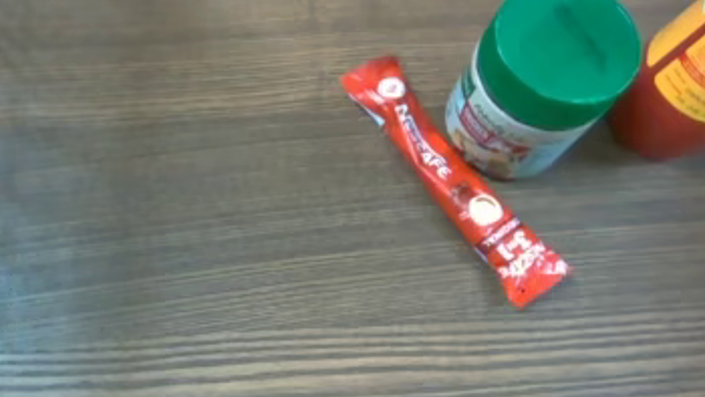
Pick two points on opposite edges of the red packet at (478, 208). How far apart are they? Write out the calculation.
Actual size: about 15.4 cm
Edge pixels: (364, 65), (545, 291)
Size in pixels = sqrt((545 - 364)^2 + (291 - 65)^2) = 290 px
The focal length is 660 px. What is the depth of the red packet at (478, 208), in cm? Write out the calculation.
Distance from the camera = focal length * actual size / size in pixels = 660 * 15.4 / 290 = 35.0 cm
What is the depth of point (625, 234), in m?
0.344
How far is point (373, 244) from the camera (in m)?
0.338
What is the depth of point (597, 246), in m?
0.342
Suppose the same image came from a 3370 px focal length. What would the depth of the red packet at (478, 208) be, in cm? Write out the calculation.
Distance from the camera = focal length * actual size / size in pixels = 3370 * 15.4 / 290 = 179.0 cm
